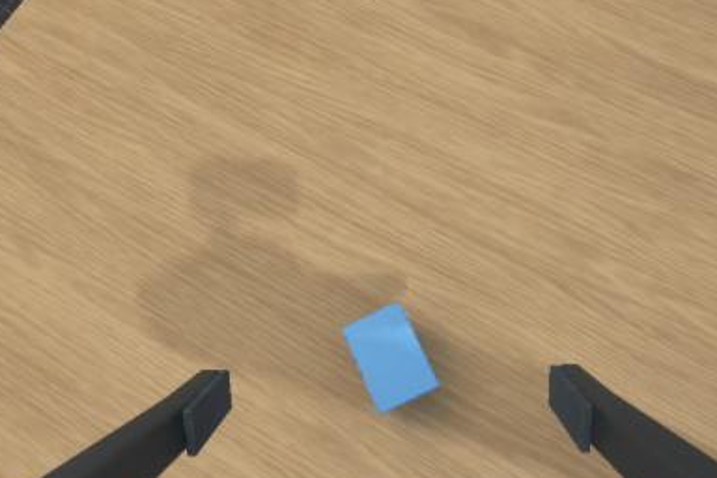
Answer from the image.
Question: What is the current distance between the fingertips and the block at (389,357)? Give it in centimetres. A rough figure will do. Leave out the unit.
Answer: 11

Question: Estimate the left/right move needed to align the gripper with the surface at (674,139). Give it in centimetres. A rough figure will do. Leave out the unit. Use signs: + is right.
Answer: 19

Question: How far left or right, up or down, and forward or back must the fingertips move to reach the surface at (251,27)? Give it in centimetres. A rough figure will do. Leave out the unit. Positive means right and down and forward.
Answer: (-11, -18, 25)

